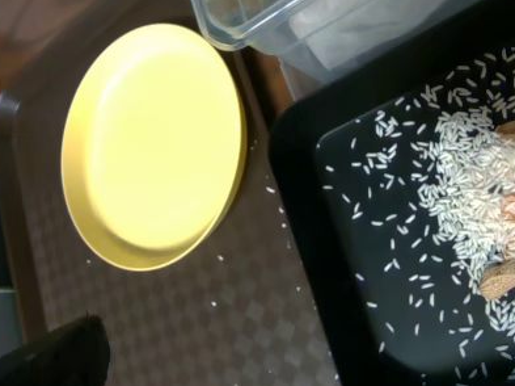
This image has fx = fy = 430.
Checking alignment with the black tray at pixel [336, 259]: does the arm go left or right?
right
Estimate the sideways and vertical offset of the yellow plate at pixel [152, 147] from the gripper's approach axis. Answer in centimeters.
left 12.6 cm, down 3.1 cm
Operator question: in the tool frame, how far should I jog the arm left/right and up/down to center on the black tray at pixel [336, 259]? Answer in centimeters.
right 1.4 cm, down 6.9 cm
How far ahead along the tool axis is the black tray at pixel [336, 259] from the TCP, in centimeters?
roughly 14.6 cm
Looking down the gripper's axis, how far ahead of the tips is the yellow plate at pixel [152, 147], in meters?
roughly 0.245 m
